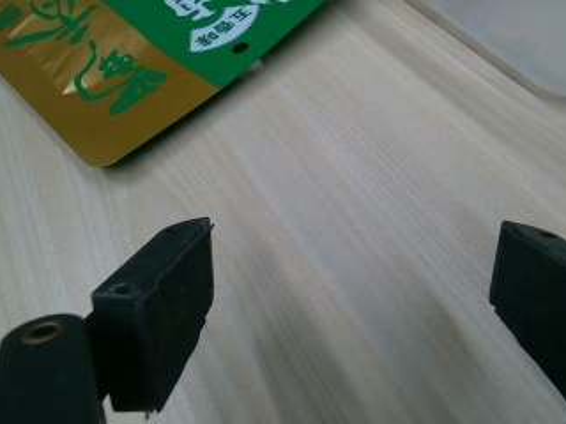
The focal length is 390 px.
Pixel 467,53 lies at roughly 17 cm from the camera.
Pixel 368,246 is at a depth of 13 cm.
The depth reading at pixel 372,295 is 12 cm.
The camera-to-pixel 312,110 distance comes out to 16 cm.
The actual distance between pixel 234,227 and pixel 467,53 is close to 13 cm.
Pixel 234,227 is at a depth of 14 cm.
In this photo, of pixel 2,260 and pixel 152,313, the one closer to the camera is pixel 152,313.
